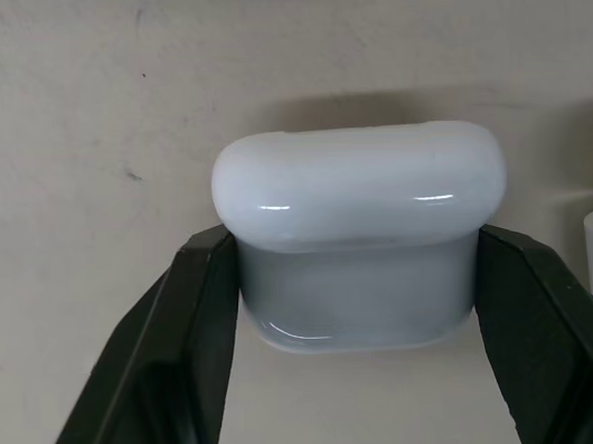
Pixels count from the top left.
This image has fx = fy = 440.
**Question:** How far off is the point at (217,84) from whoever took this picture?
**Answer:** 9.6 centimeters

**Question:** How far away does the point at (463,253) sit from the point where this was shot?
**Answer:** 8.4 centimeters

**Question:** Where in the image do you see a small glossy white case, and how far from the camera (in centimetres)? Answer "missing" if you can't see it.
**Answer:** (359,237), 7.7 centimeters

